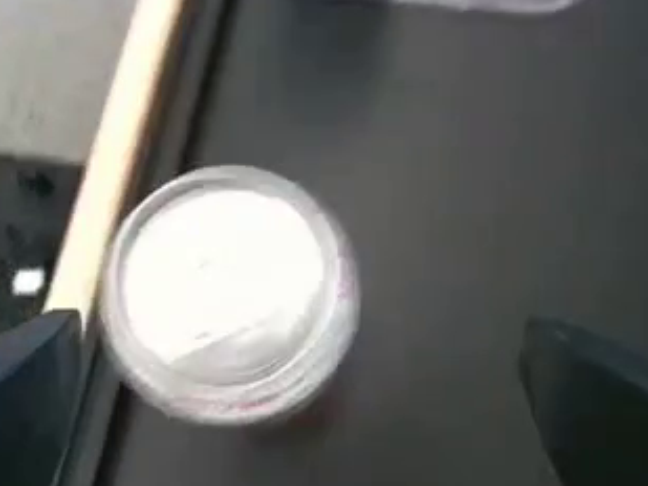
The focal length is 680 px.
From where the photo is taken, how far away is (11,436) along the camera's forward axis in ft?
0.25

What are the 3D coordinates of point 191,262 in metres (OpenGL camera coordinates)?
(-0.030, -0.005, -0.152)

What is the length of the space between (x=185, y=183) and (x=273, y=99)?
15.6 centimetres

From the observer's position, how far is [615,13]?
0.32 m

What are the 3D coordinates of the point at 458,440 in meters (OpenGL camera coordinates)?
(0.050, -0.075, -0.267)

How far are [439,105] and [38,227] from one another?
0.43 metres

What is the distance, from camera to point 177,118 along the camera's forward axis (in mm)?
281

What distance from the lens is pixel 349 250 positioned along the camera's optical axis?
11.29 inches

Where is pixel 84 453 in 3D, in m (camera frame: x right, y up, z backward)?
(-0.090, -0.080, -0.248)

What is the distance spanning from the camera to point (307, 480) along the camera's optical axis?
26.2cm

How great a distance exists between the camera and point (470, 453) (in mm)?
265

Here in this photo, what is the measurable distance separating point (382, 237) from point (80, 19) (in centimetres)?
120.5

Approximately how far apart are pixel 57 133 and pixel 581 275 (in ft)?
3.77

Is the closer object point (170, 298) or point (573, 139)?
point (170, 298)

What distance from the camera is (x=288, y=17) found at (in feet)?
1.05

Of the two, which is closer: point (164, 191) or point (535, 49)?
point (164, 191)

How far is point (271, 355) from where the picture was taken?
15.7 centimetres

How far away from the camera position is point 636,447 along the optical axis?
85 mm

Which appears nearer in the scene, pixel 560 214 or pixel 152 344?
pixel 152 344

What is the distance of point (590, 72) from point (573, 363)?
0.806 ft

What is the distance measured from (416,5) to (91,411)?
230 millimetres
